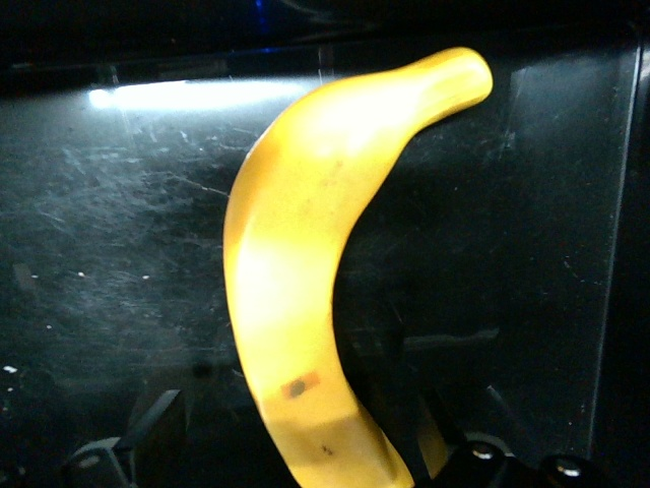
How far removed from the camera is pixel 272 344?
0.118 meters

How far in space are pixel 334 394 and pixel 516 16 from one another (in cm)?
13.6

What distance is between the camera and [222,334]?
0.157m

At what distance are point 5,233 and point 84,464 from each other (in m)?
0.089

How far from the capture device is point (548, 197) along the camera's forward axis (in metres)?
0.150

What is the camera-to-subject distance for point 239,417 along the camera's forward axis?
0.168 m

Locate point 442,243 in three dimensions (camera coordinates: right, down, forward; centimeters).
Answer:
(4.4, -0.2, 15.2)

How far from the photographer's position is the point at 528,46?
13.4 cm

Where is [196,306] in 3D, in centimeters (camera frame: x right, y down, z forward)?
(-5.1, 2.3, 15.2)

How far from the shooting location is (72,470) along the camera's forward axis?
0.327 ft

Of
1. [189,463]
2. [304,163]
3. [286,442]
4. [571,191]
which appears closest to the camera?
[304,163]

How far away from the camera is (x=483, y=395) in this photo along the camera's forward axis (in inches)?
6.87

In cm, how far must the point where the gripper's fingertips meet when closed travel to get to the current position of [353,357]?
2.7

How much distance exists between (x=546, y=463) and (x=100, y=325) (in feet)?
0.508

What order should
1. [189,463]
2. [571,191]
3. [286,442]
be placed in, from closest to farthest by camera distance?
[286,442], [571,191], [189,463]

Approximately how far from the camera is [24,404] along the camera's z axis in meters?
0.159

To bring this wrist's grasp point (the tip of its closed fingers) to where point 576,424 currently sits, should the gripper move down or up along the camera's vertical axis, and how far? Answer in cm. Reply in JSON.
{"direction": "down", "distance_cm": 2.0}

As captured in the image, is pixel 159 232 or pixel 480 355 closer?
pixel 159 232

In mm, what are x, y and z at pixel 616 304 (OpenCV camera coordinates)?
(120, 23, 162)

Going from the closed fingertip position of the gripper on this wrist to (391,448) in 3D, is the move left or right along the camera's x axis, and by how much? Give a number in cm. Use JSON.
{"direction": "right", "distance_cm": 3.4}

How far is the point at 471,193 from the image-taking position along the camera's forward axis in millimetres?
148

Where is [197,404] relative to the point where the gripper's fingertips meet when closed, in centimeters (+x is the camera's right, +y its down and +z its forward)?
(-4.5, 0.3, 0.1)

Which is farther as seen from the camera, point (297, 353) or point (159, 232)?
point (159, 232)

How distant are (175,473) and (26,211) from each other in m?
0.125

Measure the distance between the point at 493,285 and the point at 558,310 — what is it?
0.107ft

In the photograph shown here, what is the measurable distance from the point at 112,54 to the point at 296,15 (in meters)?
0.060
